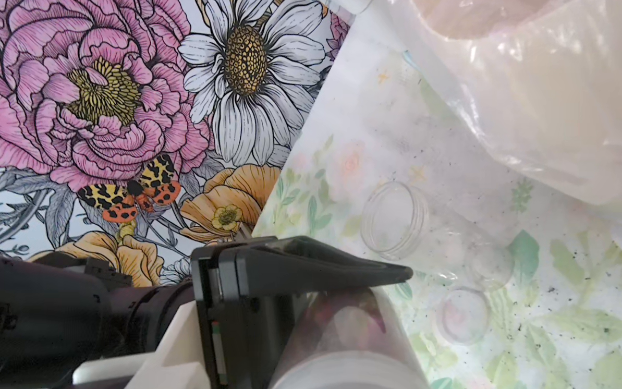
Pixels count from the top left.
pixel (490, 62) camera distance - 12.2 cm
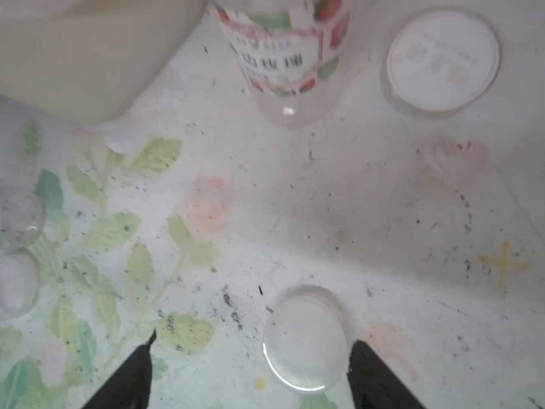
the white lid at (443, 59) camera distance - 18.5 cm
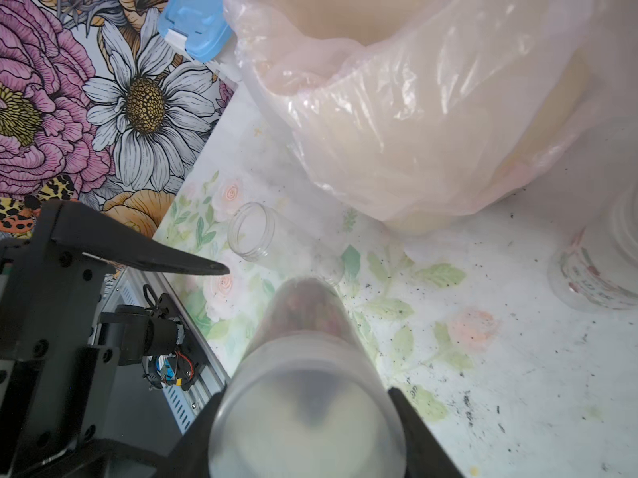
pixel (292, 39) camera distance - 16.8 cm
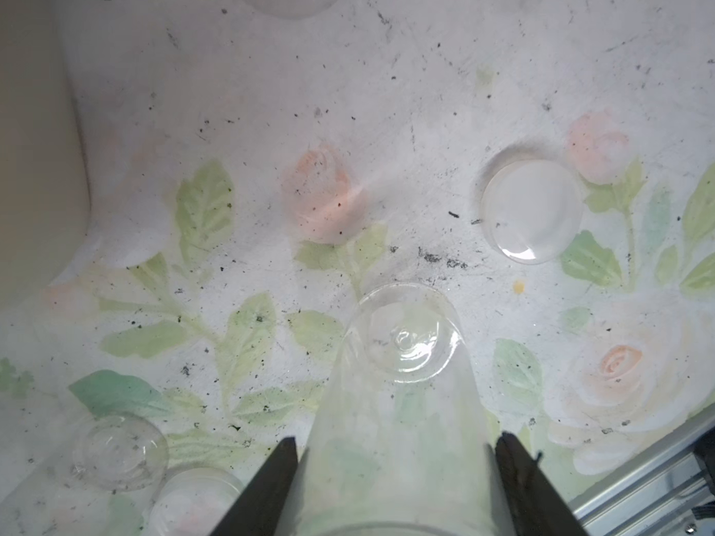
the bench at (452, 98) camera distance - 18.0 cm
